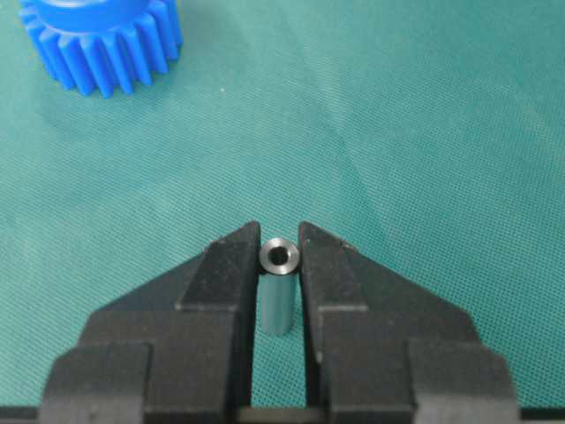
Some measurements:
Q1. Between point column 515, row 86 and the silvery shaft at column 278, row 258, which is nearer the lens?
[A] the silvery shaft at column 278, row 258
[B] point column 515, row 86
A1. A

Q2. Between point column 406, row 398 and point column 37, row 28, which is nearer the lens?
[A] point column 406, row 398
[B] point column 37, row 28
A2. A

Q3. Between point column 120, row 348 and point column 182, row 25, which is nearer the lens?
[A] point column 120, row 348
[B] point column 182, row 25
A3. A

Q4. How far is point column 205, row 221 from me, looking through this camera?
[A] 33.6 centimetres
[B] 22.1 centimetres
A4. B

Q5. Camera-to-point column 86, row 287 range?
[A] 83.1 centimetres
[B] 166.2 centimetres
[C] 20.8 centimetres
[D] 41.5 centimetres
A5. C

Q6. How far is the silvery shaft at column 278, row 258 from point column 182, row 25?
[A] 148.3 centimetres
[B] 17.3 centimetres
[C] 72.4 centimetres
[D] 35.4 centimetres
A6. B

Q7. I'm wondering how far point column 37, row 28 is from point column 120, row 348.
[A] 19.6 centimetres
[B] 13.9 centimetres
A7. A

